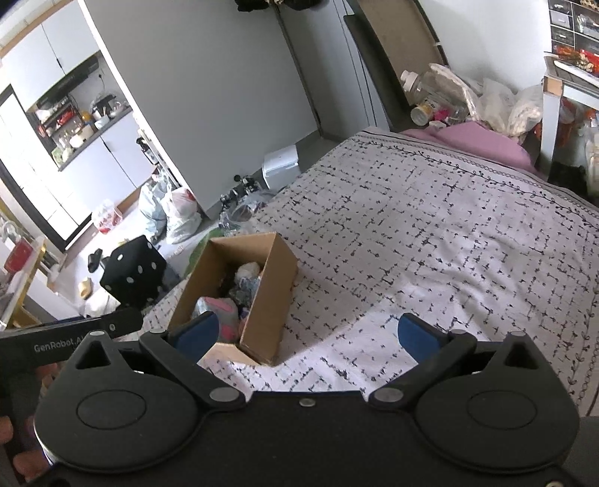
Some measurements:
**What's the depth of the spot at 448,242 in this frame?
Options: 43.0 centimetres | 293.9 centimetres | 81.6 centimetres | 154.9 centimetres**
43.0 centimetres

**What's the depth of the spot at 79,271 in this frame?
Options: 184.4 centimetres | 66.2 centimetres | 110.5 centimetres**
184.4 centimetres

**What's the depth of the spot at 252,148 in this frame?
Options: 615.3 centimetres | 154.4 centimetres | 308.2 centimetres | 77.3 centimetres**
154.4 centimetres

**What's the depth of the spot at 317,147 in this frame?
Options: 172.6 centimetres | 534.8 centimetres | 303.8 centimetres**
172.6 centimetres

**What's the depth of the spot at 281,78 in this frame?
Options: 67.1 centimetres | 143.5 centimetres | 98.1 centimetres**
143.5 centimetres

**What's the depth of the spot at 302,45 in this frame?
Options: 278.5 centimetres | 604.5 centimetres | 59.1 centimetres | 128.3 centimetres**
128.3 centimetres

